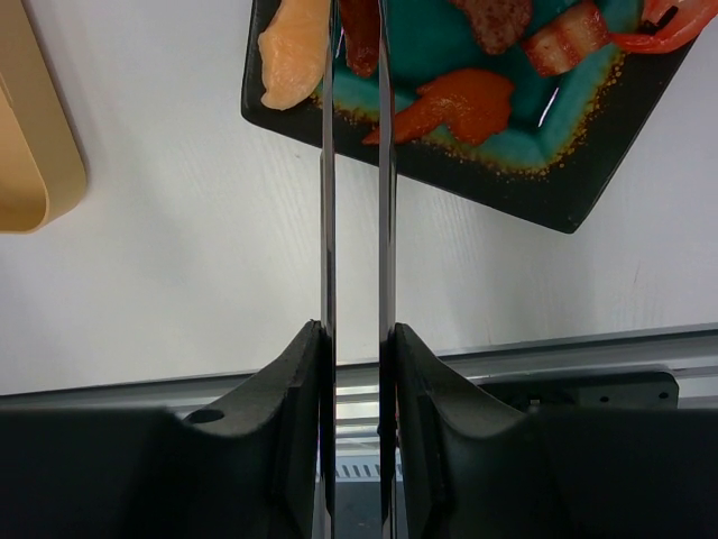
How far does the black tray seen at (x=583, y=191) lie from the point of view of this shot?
About 24.1 cm
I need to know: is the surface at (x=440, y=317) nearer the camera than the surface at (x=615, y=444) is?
No
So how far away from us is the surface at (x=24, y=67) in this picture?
About 26.2 cm
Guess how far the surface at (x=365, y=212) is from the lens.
About 29.6 cm
